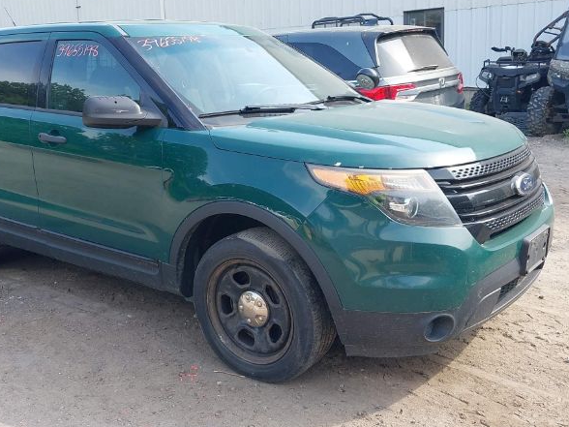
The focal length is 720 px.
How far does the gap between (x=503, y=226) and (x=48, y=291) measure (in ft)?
10.6

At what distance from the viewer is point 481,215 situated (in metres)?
3.45

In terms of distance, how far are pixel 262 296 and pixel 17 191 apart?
84.2 inches

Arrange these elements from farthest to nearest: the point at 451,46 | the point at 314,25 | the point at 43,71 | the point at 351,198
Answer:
the point at 451,46 → the point at 314,25 → the point at 43,71 → the point at 351,198

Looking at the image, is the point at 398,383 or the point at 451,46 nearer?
the point at 398,383

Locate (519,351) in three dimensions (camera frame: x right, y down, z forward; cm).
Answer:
(129, 76, 404)

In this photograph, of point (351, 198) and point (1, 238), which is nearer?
point (351, 198)

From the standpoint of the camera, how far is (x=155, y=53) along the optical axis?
4.16 m

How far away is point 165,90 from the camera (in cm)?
393

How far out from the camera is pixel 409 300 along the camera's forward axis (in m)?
3.26

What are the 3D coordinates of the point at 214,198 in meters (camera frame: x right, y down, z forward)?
(-0.36, -0.08, 3.64)

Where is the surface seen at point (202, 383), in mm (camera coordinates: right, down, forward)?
(-430, 893, 3758)

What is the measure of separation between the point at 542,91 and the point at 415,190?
28.8 ft

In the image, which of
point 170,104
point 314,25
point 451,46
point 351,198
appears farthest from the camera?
point 451,46

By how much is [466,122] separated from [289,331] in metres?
1.52

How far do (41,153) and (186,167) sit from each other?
1297 mm

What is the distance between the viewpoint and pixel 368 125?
3777 mm

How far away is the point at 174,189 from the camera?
151 inches

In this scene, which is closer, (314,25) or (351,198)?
(351,198)

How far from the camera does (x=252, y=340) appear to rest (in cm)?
382

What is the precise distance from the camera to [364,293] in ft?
10.8

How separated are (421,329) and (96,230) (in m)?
2.08

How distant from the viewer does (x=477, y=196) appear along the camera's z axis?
3.43 metres
